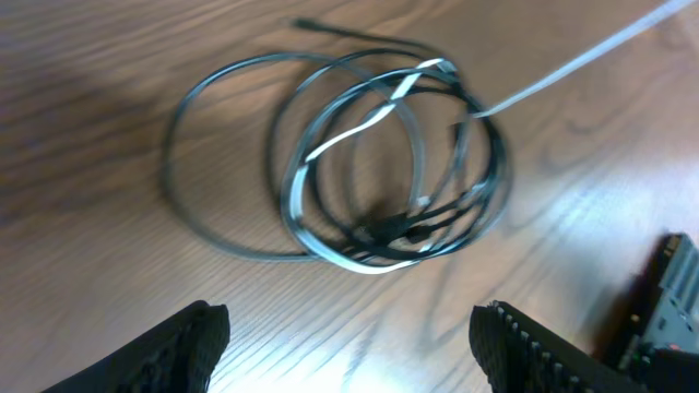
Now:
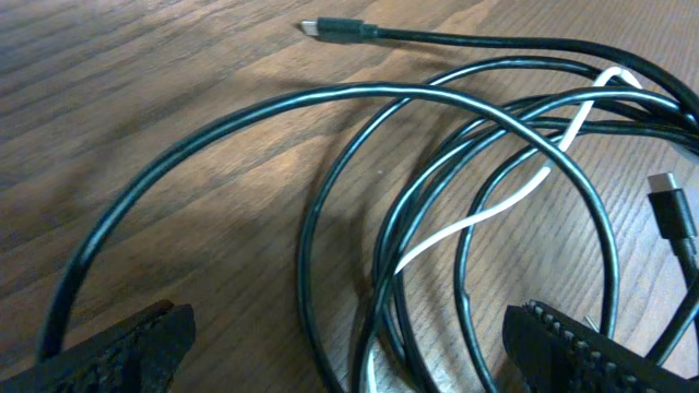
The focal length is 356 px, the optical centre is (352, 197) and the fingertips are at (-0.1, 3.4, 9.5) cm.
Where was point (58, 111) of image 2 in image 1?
[159, 50]
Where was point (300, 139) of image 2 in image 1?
[278, 80]
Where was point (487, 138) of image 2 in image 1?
[368, 90]
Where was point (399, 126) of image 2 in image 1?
[331, 80]
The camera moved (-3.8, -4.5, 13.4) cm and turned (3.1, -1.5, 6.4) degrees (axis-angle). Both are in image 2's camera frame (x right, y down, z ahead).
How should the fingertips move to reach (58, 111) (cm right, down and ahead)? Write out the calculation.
Match in image 1: (159, 50)
Lens distortion: small
Without the rotation = (159, 50) rotated by (-3.1, 1.5, -6.4) degrees = (161, 95)
Parallax in x = 161 − 58 = 103 px
Pixels from centre = 161 − 352 = -191 px
Depth = (focal length × move right − pixels from centre × move ahead) / parallax = (356 × (-3.8) − (-191) × 13.4) / 103 = (-1352.8 − (-2559.4)) / 103 = 1206.6 / 103 = 11.7 cm
Right of the camera = (x − centre x) × depth / focal length = (58 − 352) × 11.7 / 356 = -9.7 cm
Down from the camera = (y − centre y) × depth / focal length = (111 − 197) × 11.7 / 356 = -2.8 cm
From the fingertips = (right, down, depth) − fingertips = (-9.7, -2.8, 11.7) − (-0.1, 3.4, 9.5) = (-9.6, -6.2, 2.2) cm
Between the fingers? no
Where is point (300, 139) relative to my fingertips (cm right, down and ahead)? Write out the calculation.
Match in image 1: (278, 80)
Lens distortion: small, but there's too little parallax to triangulate reliably
Depth by eye ≈ 14.5 cm
Right of the camera = (x − centre x) × depth / focal length = (300 − 352) × 14.5 / 356 = -2.1 cm
Down from the camera = (y − centre y) × depth / focal length = (139 − 197) × 14.5 / 356 = -2.4 cm
From the fingertips = (right, down, depth) − fingertips = (-2.1, -2.4, 14.5) − (-0.1, 3.4, 9.5) = (-2.0, -5.8, 5.0) cm
Between the fingers? no
